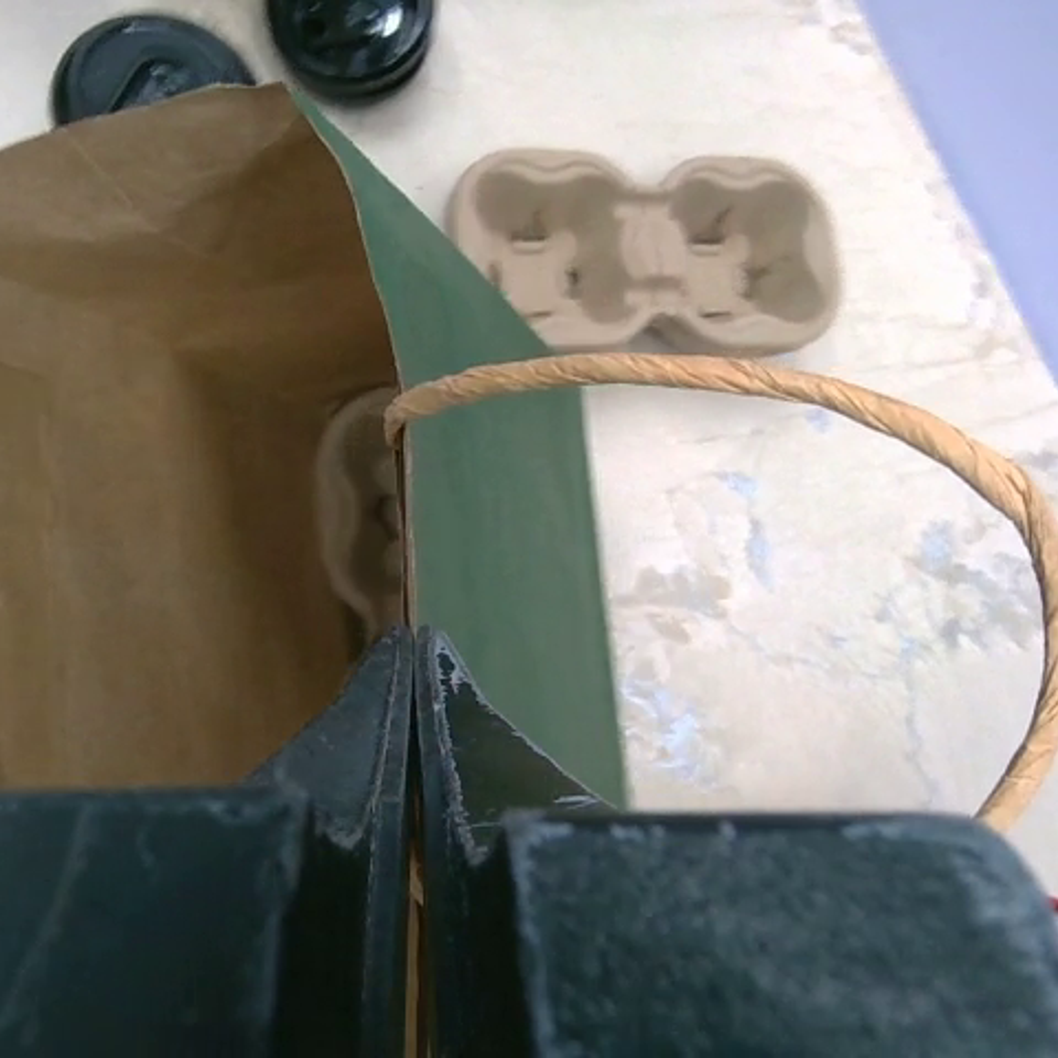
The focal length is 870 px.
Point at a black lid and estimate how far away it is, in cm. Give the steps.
Location: (133, 60)
Edges: (54, 78), (224, 42)
Size in pixels = √((224 - 54)² + (78 - 42)²) = 174 px
Physical size ≈ 7.1 cm
Distance = focal length × physical size / size in pixels = 870 × 7.1 / 174 = 35.5 cm
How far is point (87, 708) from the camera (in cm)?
23.4
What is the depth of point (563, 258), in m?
0.477
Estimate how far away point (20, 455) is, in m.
0.227
